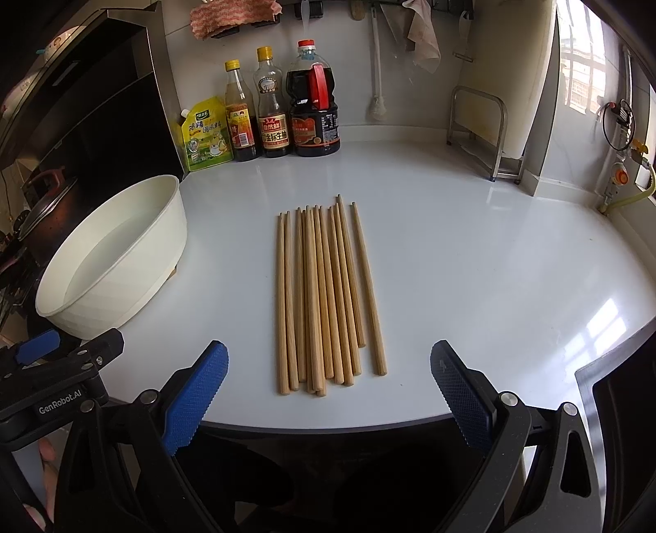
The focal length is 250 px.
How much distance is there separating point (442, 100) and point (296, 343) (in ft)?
2.071

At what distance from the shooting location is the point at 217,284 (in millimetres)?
260

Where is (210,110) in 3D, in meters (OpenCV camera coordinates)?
(-0.287, -0.411, 0.459)

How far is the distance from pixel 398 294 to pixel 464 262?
9.5 centimetres

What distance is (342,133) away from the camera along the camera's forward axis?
531 mm

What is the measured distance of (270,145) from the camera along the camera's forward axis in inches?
18.93

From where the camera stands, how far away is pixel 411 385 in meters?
0.174

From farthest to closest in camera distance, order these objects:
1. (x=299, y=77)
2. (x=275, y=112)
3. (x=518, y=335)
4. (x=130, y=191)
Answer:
1. (x=275, y=112)
2. (x=299, y=77)
3. (x=130, y=191)
4. (x=518, y=335)

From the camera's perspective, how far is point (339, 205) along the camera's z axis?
33.7cm

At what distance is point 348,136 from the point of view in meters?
0.536

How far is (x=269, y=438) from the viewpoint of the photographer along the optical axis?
0.524 ft

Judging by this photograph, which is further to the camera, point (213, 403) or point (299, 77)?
point (299, 77)

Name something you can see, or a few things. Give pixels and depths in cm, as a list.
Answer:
- yellow-green seasoning pouch [203,137]: 49.0 cm

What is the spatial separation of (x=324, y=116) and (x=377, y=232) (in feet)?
0.982

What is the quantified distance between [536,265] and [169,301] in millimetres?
451

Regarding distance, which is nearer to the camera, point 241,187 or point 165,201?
point 165,201

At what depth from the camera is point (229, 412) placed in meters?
0.167

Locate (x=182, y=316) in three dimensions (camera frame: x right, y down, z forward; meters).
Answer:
(-0.155, 0.039, 0.232)
